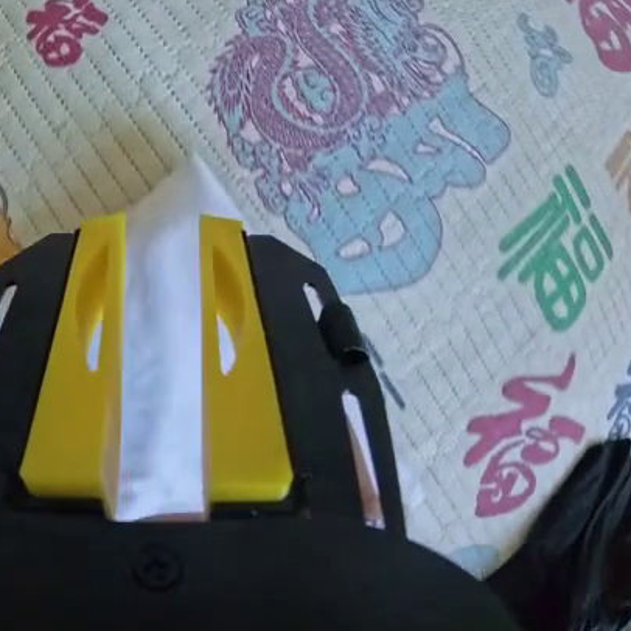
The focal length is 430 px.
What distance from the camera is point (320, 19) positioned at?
0.214 m

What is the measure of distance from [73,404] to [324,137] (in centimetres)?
20.2

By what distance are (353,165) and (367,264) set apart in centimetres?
5.5

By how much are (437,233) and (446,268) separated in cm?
2.1

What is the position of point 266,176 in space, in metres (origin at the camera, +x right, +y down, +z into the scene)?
(-0.024, -0.073, 0.222)

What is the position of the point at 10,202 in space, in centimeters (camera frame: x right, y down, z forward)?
(-16.1, -5.7, 18.7)

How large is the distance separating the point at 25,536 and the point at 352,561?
42mm

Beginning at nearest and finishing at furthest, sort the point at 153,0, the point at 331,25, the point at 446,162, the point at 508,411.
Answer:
1. the point at 153,0
2. the point at 331,25
3. the point at 446,162
4. the point at 508,411

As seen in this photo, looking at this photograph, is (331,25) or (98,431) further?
(331,25)

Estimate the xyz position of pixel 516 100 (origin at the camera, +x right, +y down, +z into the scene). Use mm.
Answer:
(144, -132, 264)

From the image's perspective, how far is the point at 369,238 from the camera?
24.5 cm

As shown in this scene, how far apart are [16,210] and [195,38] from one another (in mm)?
139

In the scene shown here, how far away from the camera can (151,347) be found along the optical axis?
0.211m

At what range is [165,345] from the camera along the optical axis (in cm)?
21.5

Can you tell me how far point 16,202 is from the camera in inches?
7.41

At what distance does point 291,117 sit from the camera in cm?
21.9

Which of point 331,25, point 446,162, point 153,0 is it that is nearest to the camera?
point 153,0

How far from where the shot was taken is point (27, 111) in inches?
7.03

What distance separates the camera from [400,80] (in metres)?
0.235

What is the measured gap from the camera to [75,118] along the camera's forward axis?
0.188 metres

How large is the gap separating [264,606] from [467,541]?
1.062ft

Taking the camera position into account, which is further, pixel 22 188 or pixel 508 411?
pixel 508 411

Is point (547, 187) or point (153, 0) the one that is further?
point (547, 187)
